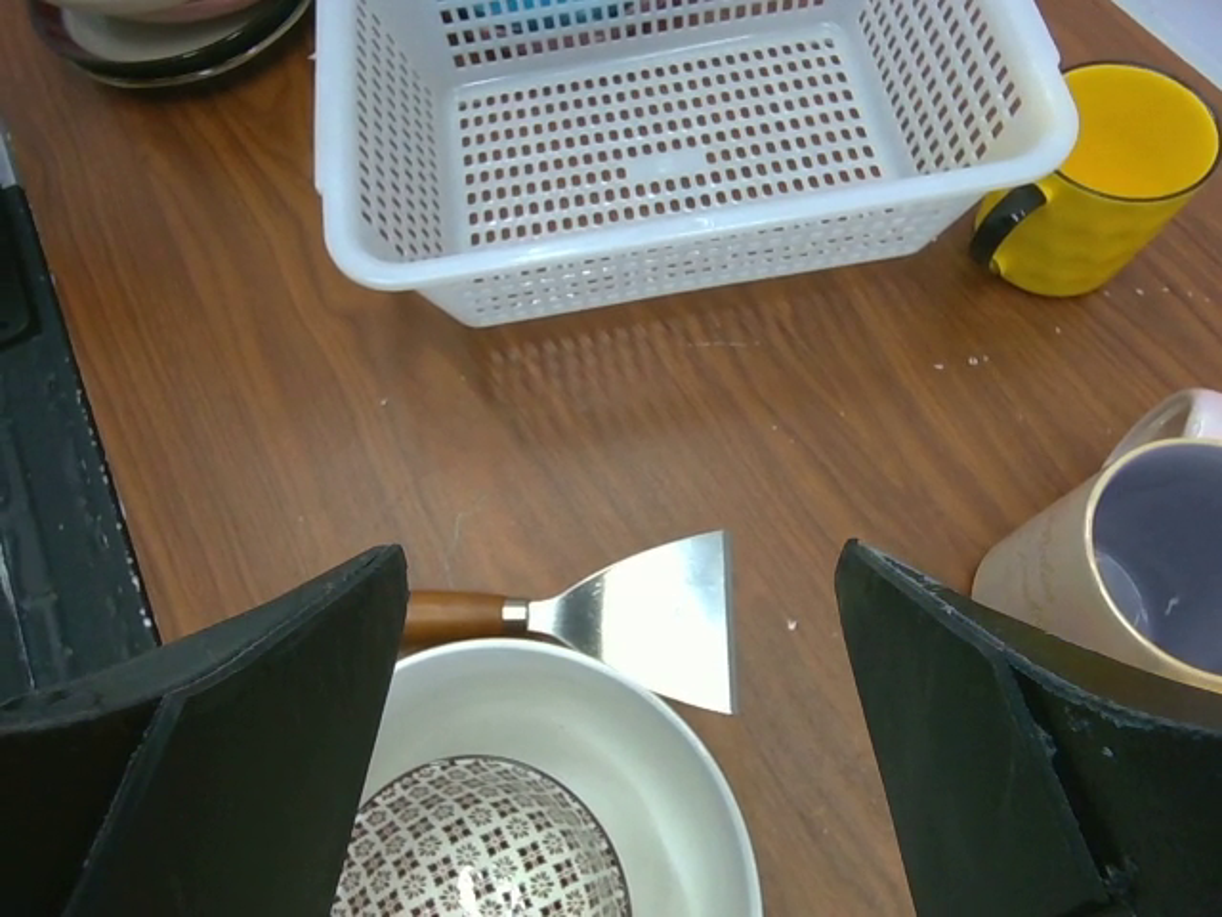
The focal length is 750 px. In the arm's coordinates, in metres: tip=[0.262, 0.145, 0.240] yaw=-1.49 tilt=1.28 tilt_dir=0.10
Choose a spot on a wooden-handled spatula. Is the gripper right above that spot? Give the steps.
Wooden-handled spatula: pixel (650, 612)
Going straight down, the gripper lands at: (655, 691)
Gap right in the picture ≈ -0.002 m
Gap up in the picture ≈ 0.037 m
Picture right, in the arm's axes = (cos(yaw), sin(yaw)) = (cos(-1.49), sin(-1.49)) = (0.081, -0.997)
Picture up, in the arm's axes = (-sin(yaw), cos(yaw)) = (0.997, 0.081)
Move = gap right * picture right + gap up * picture up = -0.002 * (0.081, -0.997) + 0.037 * (0.997, 0.081) = (0.037, 0.005) m
Target = tip + move = (0.262, 0.145) + (0.037, 0.005) = (0.299, 0.150) m
Length of the move = sqrt(0.037^2 + 0.005^2) = 0.037 m
Lined up (within 0.02 m)? 0.037 >= 0.02, so no
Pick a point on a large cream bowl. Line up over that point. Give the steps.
Large cream bowl: pixel (631, 765)
Going straight down, the gripper lands at: (655, 691)
Gap right in the picture ≈ -0.010 m
Gap up in the picture ≈ -0.033 m
Picture right, in the arm's axes = (cos(yaw), sin(yaw)) = (cos(-1.49), sin(-1.49)) = (0.081, -0.997)
Picture up, in the arm's axes = (-sin(yaw), cos(yaw)) = (0.997, 0.081)
Move = gap right * picture right + gap up * picture up = -0.010 * (0.081, -0.997) + (-0.033) * (0.997, 0.081) = (-0.034, 0.007) m
Target = tip + move = (0.262, 0.145) + (-0.034, 0.007) = (0.228, 0.152) m
Length of the move = sqrt((-0.034)^2 + 0.007^2) = 0.035 m
Lined up before moving (within 0.02 m)? 0.035 >= 0.02, so no
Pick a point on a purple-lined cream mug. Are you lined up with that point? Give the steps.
Purple-lined cream mug: pixel (1146, 554)
Going straight down, the gripper lands at: (655, 691)
Gap right in the picture ≈ 0.216 m
Gap up in the picture ≈ 0.050 m
Picture right, in the arm's axes = (cos(yaw), sin(yaw)) = (cos(-1.49), sin(-1.49)) = (0.081, -0.997)
Picture up, in the arm's axes = (-sin(yaw), cos(yaw)) = (0.997, 0.081)
Move = gap right * picture right + gap up * picture up = 0.216 * (0.081, -0.997) + 0.050 * (0.997, 0.081) = (0.067, -0.211) m
Target = tip + move = (0.262, 0.145) + (0.067, -0.211) = (0.329, -0.066) m
Length of the move = sqrt(0.067^2 + (-0.211)^2) = 0.221 m
Lined up (within 0.02 m)? 0.221 >= 0.02, so no
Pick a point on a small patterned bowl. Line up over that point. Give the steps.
Small patterned bowl: pixel (478, 841)
Going straight down, the gripper lands at: (655, 691)
Gap right in the picture ≈ -0.072 m
Gap up in the picture ≈ -0.062 m
Picture right, in the arm's axes = (cos(yaw), sin(yaw)) = (cos(-1.49), sin(-1.49)) = (0.081, -0.997)
Picture up, in the arm's axes = (-sin(yaw), cos(yaw)) = (0.997, 0.081)
Move = gap right * picture right + gap up * picture up = -0.072 * (0.081, -0.997) + (-0.062) * (0.997, 0.081) = (-0.068, 0.067) m
Target = tip + move = (0.262, 0.145) + (-0.068, 0.067) = (0.194, 0.212) m
Length of the move = sqrt((-0.068)^2 + 0.067^2) = 0.095 m
Lined up before moving (within 0.02 m)? 0.095 >= 0.02, so no
